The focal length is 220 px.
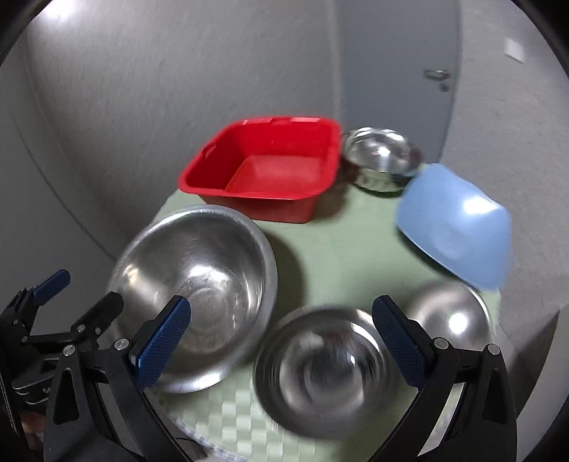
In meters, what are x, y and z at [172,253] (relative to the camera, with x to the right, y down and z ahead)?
(-0.126, 0.024, 0.236)

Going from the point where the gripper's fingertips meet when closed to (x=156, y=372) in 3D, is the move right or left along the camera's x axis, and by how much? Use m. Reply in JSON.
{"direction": "left", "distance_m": 0.052}

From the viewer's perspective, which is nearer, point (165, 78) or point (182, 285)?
point (182, 285)

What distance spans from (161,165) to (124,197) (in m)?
0.317

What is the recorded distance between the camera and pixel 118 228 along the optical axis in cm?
129.7

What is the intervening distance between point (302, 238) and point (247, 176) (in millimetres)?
156

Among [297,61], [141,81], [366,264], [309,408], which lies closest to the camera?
[309,408]

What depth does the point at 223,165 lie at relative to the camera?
1.107ft

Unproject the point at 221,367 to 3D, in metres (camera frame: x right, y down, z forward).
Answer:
(-0.039, 0.090, 0.124)

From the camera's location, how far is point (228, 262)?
0.741ft

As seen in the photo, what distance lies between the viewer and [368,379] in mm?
132

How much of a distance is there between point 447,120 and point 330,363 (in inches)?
42.83

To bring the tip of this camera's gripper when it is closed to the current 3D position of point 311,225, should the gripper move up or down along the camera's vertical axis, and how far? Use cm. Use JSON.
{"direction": "up", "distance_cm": 4.6}

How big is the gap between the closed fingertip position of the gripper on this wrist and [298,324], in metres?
0.046

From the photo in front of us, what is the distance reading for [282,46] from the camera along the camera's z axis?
894mm

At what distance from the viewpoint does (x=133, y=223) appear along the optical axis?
4.130 ft

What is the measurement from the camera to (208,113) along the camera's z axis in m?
1.002

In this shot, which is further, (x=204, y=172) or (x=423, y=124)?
(x=423, y=124)

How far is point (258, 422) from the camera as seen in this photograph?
0.488 feet

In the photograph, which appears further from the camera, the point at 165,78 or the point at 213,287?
the point at 165,78

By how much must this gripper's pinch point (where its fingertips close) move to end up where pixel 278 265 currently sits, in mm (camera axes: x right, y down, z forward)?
(-3, -1, 112)

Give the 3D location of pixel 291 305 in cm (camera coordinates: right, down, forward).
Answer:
(1.1, 7.1, 21.0)

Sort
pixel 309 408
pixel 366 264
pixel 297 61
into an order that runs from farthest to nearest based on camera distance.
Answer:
pixel 297 61 → pixel 366 264 → pixel 309 408

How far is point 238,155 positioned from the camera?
0.373 metres

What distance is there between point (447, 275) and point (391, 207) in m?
0.120

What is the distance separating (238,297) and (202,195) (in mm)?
118

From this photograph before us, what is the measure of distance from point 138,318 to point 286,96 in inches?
52.82
